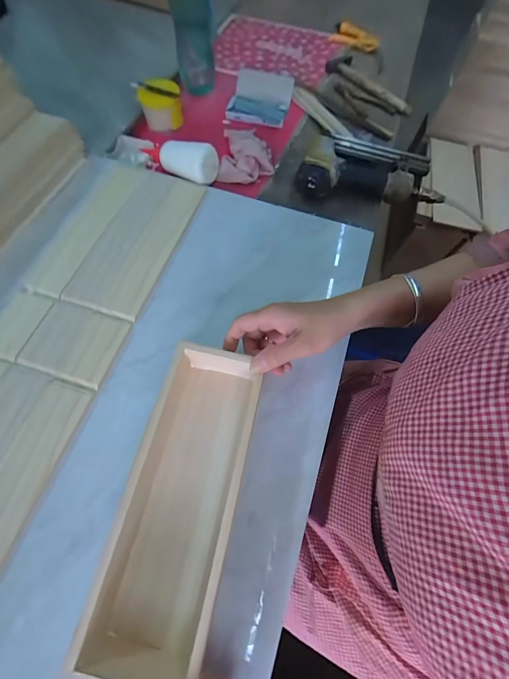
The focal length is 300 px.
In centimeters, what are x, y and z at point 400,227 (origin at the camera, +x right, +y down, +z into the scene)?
(36.2, -27.9, 73.4)

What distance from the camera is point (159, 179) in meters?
0.511

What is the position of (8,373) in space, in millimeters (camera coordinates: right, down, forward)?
(-303, 41, 364)

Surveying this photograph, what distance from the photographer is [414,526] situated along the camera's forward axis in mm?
173

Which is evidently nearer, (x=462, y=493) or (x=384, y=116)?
(x=462, y=493)

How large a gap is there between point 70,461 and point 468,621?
0.361m

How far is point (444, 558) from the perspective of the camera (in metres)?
0.153

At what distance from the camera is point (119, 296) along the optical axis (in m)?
0.415

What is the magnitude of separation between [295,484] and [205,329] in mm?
225

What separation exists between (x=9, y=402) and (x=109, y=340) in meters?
0.130

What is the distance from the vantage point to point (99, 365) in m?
0.376

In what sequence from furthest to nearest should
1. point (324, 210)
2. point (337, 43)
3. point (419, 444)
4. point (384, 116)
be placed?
point (337, 43)
point (384, 116)
point (324, 210)
point (419, 444)

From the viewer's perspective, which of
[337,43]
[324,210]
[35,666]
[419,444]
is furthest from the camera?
[337,43]

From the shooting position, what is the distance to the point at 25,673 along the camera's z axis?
257 millimetres

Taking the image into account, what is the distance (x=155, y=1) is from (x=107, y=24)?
5.60 inches

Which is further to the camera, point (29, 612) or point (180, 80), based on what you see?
point (180, 80)

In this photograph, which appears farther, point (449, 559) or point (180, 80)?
point (180, 80)

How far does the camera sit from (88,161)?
0.534m

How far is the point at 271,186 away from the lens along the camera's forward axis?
54.8 cm

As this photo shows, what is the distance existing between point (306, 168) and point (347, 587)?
0.576 metres

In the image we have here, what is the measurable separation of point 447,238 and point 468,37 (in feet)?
1.314

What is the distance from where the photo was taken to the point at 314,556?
36.5 centimetres

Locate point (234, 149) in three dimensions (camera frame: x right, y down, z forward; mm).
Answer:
(-38, -360, 559)
